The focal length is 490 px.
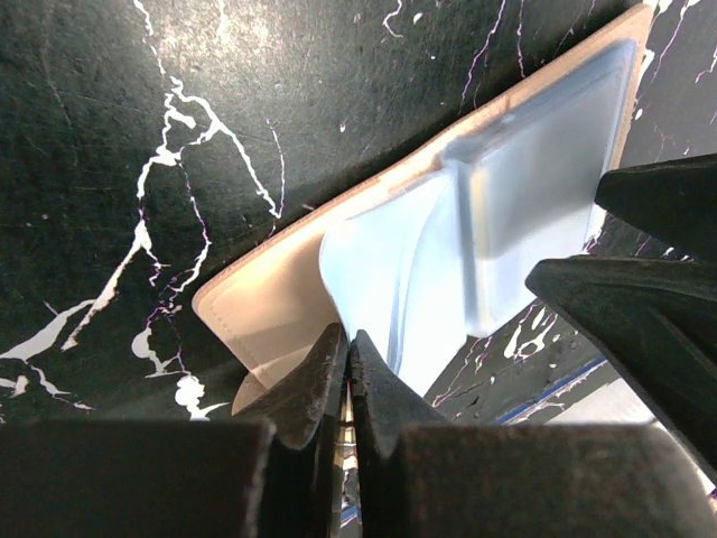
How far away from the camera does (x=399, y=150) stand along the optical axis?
0.130 meters

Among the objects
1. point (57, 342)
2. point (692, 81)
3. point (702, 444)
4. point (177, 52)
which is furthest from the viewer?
point (692, 81)

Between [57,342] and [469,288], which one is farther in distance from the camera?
[469,288]

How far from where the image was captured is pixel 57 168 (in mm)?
87

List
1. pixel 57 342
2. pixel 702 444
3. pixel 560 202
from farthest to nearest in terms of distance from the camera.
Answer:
1. pixel 560 202
2. pixel 702 444
3. pixel 57 342

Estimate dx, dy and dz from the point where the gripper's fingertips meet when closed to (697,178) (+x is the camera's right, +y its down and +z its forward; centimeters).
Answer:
(11.2, -4.8, 0.5)

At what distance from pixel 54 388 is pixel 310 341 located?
0.224ft

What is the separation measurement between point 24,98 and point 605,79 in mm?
147

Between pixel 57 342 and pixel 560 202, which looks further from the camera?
pixel 560 202

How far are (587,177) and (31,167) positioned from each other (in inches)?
6.39

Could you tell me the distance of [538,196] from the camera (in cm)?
15.7

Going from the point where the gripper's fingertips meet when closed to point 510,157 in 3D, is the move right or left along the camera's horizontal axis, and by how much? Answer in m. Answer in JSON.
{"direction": "right", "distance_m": 0.047}

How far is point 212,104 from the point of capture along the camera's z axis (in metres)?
0.096

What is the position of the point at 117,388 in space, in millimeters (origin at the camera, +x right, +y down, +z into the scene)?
(-63, 31, 125)

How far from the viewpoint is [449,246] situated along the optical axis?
152mm

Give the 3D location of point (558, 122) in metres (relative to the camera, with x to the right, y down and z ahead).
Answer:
(0.058, -0.043, 0.141)

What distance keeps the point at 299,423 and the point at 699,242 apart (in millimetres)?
158

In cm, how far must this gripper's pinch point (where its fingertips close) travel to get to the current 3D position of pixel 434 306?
3.5

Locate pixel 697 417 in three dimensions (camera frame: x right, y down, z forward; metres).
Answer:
(0.092, 0.040, 0.131)

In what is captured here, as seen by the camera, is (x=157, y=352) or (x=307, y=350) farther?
(x=307, y=350)

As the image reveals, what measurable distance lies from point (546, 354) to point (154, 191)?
265mm

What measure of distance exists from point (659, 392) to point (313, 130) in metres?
0.118

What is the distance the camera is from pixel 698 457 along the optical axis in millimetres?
128

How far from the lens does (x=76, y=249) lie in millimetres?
98

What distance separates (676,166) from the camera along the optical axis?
157 mm

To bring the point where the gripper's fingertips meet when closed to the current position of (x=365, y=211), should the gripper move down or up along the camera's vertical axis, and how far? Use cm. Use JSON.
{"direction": "up", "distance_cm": 3.5}

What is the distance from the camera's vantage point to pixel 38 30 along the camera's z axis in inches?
2.92
